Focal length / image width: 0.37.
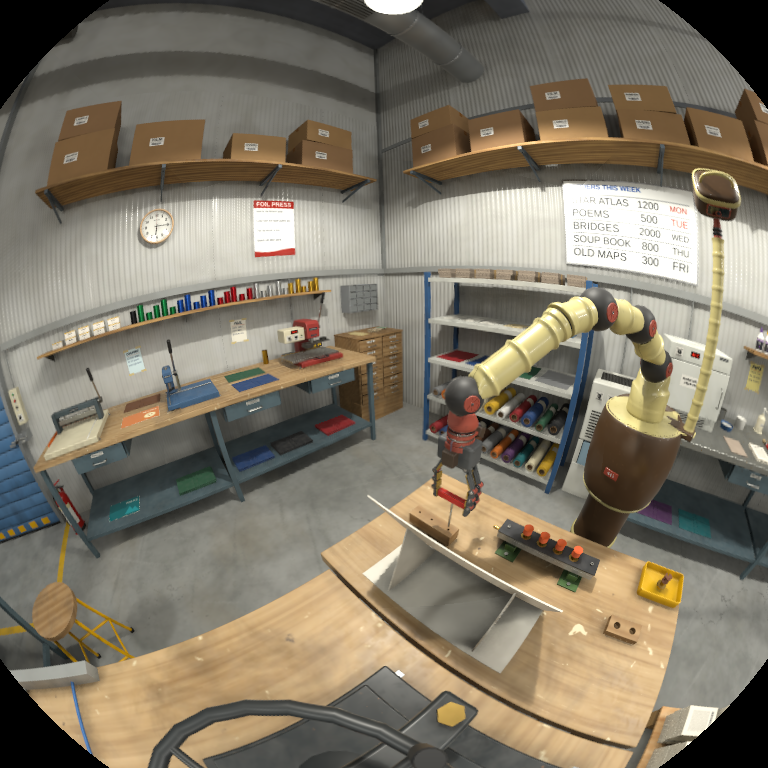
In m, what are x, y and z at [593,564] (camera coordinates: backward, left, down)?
(-0.466, -0.517, 0.445)

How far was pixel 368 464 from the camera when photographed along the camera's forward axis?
2448 millimetres

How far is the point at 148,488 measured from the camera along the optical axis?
5.450 feet

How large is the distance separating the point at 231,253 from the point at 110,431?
1738 millimetres

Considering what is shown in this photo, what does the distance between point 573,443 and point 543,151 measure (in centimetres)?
243.3

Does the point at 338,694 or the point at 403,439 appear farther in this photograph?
the point at 403,439

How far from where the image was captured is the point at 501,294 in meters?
2.34

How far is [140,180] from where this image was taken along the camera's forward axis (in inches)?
45.73

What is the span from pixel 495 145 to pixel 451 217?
0.97 m

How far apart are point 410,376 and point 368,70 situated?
437.5 cm

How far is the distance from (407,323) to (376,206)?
1504 millimetres

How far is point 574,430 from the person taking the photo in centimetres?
205.4

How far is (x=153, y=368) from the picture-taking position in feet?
6.01

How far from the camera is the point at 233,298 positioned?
2.08 m

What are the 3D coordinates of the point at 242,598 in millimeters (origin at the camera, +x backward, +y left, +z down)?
(-1157, 807, 1224)

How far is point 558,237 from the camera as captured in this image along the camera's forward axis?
5.840ft

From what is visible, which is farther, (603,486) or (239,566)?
(239,566)

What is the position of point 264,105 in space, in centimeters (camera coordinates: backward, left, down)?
(-166.4, 118.4, -275.9)

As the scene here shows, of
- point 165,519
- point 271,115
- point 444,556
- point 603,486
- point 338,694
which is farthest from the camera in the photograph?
point 271,115

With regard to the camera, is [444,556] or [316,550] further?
[316,550]

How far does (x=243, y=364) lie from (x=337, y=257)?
1482 mm

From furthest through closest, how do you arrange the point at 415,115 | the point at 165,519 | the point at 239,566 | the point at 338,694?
1. the point at 415,115
2. the point at 165,519
3. the point at 239,566
4. the point at 338,694

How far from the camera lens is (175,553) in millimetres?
1347
